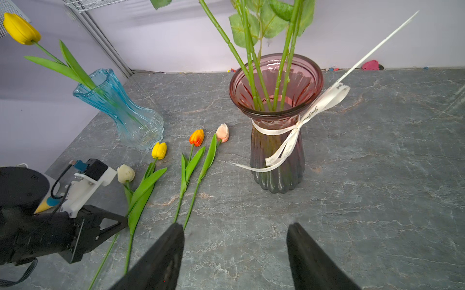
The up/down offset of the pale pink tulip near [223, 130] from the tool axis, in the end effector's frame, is 2.8 inches down.
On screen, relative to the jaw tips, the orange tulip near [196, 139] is higher.
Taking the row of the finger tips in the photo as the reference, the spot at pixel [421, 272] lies below it.
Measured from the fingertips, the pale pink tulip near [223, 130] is 12.7 inches away.
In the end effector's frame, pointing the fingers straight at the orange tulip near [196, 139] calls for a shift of 3.9 inches left and 3.7 inches down.
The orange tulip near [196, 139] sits 13.3 inches from the gripper's fingertips.
